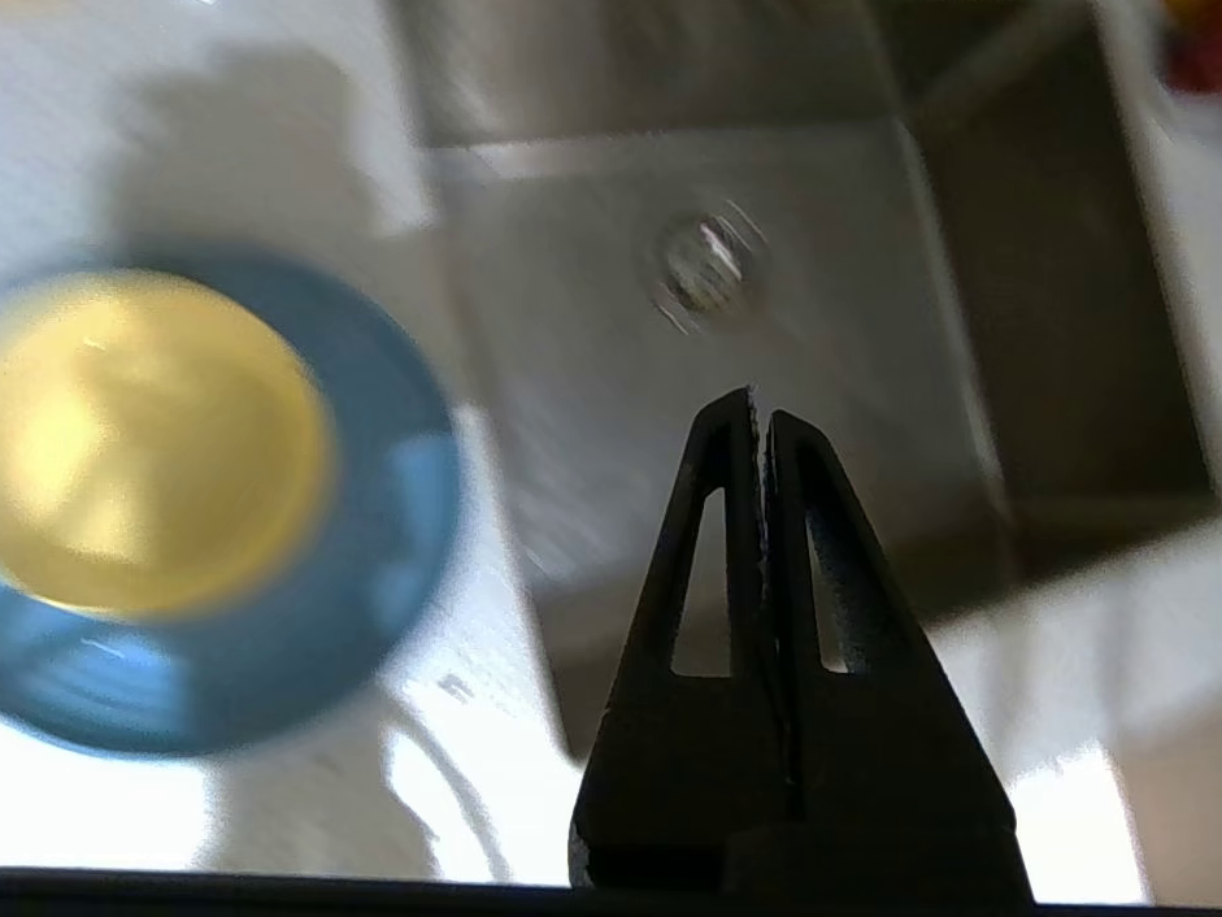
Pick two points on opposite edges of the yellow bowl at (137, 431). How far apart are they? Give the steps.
Physical span ≈ 12.2 cm
Opposite edges: (70, 608), (195, 284)
Span in the image = √((195 - 70)² + (608 - 284)²) = 347 px
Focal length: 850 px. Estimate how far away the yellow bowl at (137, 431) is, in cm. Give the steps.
Distance = focal length × physical span / span in the image = 850 × 12.2 / 347 = 29.9 cm
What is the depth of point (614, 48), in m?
0.52
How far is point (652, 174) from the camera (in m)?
0.69
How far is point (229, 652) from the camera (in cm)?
33.6
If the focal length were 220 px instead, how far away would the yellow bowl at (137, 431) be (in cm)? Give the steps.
Distance = focal length × physical span / span in the image = 220 × 12.2 / 347 = 7.7 cm
